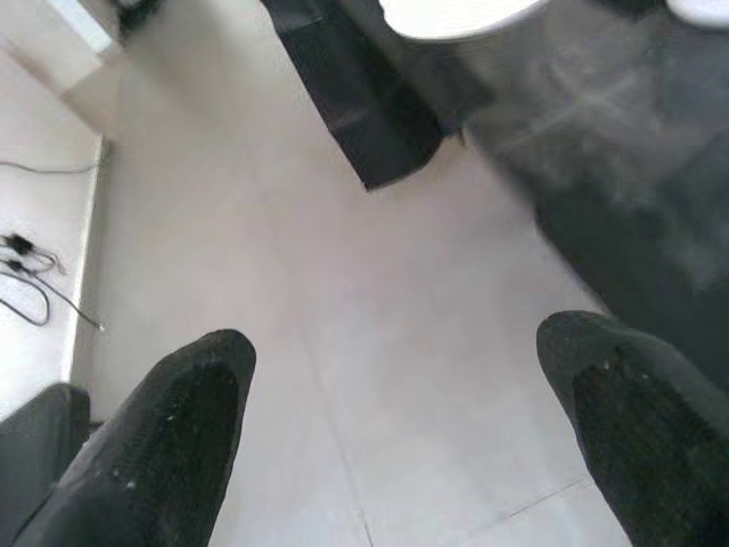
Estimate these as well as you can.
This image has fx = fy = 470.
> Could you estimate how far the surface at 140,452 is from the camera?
62 mm.
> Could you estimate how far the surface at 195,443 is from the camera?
71 mm.
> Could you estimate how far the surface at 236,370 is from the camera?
87 mm.
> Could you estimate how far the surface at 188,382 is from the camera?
74 mm.
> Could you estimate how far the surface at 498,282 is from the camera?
893 mm.
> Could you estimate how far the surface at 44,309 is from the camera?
1108 mm.
